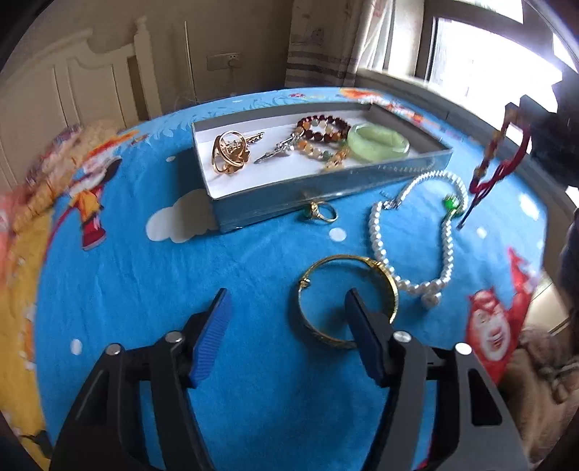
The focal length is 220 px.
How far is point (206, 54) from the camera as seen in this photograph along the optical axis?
75.0cm

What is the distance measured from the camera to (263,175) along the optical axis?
0.661 ft

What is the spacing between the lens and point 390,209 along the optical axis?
18.0cm

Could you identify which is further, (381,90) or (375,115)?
(381,90)

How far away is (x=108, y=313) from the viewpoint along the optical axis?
4.36 inches

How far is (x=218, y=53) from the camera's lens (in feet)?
2.53

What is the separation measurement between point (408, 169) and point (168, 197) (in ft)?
0.79

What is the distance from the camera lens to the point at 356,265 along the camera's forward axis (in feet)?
0.47

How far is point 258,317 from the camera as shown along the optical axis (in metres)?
0.12

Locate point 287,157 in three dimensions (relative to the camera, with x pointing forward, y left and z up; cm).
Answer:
(22.4, 0.1, 8.5)

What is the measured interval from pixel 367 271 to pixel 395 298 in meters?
0.03

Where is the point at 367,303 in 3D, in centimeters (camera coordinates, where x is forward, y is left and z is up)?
(12.5, -4.8, -3.9)

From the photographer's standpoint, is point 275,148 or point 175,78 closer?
point 275,148

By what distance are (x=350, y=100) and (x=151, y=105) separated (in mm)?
934

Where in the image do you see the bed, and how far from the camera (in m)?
(145,296), 0.123 m

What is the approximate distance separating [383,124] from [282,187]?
0.887ft

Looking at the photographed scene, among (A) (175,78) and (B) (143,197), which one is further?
(A) (175,78)

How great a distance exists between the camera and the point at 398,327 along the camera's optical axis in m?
0.11

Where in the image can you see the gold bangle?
(390, 279)
